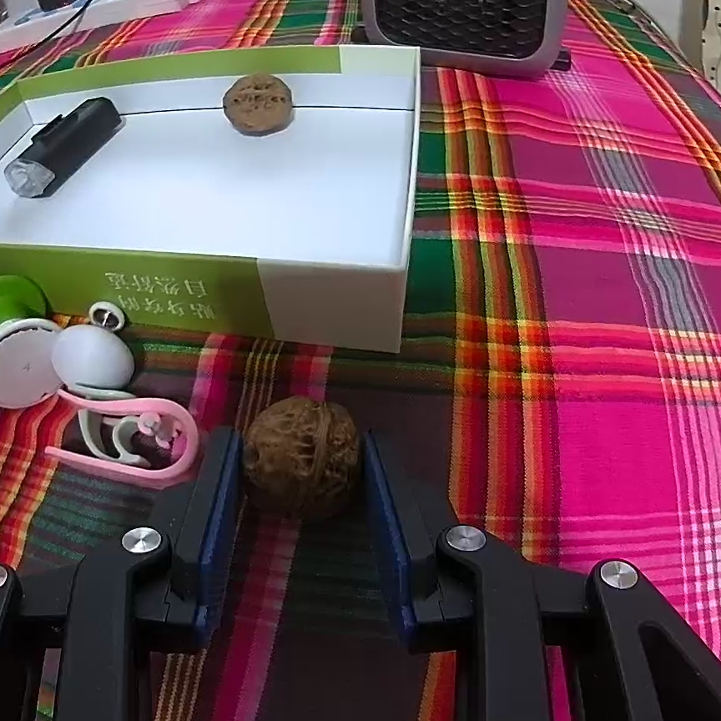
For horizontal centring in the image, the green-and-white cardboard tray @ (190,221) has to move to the right.
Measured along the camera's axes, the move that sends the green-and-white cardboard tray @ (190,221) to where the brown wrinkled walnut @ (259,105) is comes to 2.5 cm right, 5.7 cm up and 1.9 cm forward.
